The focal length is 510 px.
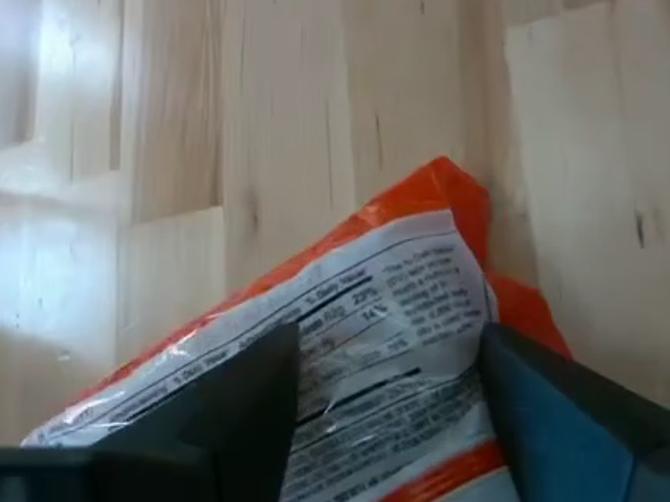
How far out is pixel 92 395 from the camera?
12.2cm

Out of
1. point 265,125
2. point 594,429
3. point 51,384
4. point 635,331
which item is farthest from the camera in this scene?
point 51,384

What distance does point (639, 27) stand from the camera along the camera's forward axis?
0.109 metres

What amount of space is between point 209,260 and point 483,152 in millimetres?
81

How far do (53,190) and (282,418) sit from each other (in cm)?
13.9

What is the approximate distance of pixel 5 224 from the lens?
189 millimetres

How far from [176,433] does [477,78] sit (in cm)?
10.3

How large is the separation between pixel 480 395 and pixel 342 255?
3.9 centimetres

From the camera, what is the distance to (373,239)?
0.351ft

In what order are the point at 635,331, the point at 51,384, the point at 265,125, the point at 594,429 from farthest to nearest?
the point at 51,384 → the point at 265,125 → the point at 635,331 → the point at 594,429

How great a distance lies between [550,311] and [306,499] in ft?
0.208

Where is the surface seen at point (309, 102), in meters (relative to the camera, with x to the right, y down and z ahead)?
(-0.007, -0.041, 0.142)

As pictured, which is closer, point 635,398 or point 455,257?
point 635,398

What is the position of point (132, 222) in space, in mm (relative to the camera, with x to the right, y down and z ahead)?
(-64, -9, 163)

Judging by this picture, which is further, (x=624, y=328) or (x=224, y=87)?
(x=224, y=87)

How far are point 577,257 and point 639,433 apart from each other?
53mm

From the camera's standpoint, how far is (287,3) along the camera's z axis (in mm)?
150

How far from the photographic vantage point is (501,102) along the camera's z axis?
120 millimetres

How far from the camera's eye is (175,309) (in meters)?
0.152

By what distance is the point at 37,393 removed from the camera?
17.1 centimetres

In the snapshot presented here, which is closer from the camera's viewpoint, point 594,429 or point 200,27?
point 594,429

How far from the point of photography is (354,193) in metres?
0.132

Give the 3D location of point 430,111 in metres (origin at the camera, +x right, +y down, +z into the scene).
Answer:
(0.024, -0.035, 0.127)
